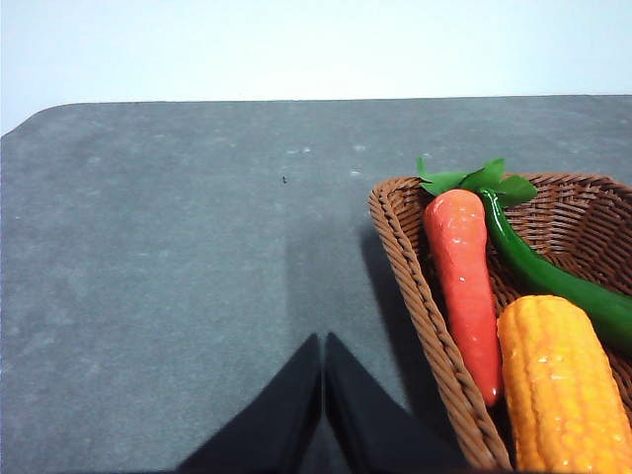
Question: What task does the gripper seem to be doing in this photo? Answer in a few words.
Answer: Picking or placing toy vegetables

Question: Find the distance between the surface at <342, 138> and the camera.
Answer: 59 centimetres from the camera.

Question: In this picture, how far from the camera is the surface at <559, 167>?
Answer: Estimated at 52 centimetres.

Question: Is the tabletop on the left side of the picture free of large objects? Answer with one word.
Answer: Yes

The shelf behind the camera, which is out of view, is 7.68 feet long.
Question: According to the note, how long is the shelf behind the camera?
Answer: The shelf behind the camera is 7.68 feet long.

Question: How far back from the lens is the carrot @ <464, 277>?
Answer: The camera is 27 centimetres from the carrot @ <464, 277>.

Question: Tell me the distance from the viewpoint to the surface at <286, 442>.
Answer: Roughly 7 centimetres from the viewpoint.

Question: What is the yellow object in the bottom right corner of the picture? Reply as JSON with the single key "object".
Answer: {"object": "corn cob"}

